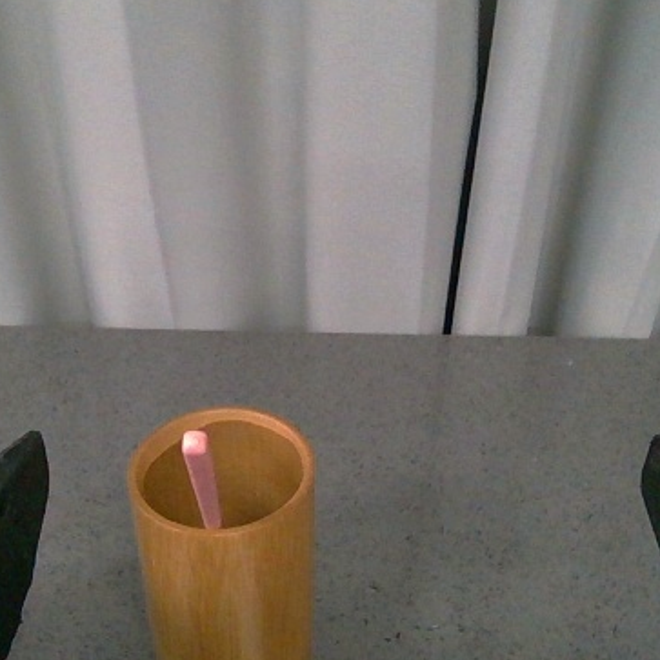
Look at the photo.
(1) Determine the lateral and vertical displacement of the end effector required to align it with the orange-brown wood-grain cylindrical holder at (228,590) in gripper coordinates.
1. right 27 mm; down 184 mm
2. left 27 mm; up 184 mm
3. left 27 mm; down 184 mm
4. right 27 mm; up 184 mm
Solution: 3
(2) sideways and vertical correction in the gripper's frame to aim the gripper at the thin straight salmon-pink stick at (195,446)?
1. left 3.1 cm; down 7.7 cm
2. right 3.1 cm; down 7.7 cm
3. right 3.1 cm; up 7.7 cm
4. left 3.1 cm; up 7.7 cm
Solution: 1
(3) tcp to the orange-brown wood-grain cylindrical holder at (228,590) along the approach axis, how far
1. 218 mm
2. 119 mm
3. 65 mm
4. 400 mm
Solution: 2
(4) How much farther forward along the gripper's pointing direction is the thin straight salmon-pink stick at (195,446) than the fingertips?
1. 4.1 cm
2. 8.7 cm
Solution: 2
